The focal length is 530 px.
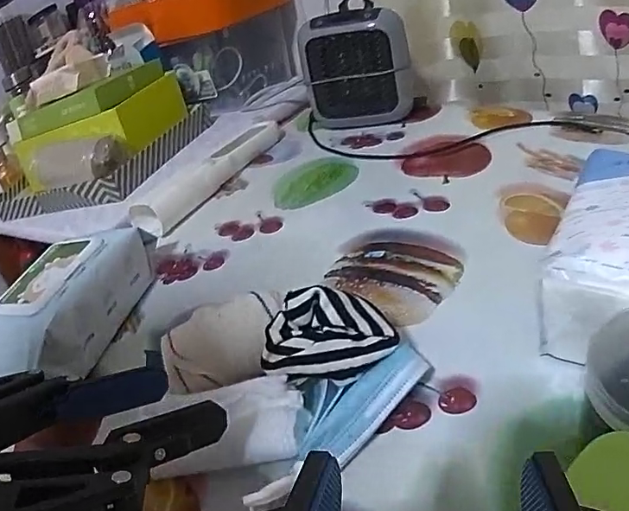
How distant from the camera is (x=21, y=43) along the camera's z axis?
39.02 inches

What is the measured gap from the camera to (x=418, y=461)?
23.1 cm

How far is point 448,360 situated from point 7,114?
0.907 m

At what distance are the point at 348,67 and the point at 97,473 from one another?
1.628ft

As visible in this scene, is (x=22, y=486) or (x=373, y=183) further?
(x=373, y=183)

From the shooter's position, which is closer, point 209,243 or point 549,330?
point 549,330

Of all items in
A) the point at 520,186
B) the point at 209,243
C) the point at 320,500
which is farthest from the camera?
the point at 209,243

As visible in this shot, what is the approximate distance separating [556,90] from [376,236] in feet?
1.223

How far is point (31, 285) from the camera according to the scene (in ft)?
1.181

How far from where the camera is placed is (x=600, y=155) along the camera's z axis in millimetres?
301

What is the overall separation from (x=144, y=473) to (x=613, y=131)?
498 millimetres

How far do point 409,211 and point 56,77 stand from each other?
583mm

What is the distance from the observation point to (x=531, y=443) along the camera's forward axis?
0.218m

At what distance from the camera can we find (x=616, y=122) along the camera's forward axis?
481 mm

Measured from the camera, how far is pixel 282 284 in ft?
1.240

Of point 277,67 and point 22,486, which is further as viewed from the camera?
point 277,67

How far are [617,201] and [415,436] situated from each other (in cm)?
15.9

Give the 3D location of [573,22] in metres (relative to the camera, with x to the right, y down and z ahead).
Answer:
(0.290, -0.291, 0.541)

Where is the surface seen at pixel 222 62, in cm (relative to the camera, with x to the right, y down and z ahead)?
(-15.5, -30.6, 80.4)

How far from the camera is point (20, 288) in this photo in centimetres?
36.1

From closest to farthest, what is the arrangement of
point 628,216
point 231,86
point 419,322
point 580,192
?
point 628,216 < point 580,192 < point 419,322 < point 231,86

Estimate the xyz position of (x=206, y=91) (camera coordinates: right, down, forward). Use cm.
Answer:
(-17.8, -26.2, 81.3)

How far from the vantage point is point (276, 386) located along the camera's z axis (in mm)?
256
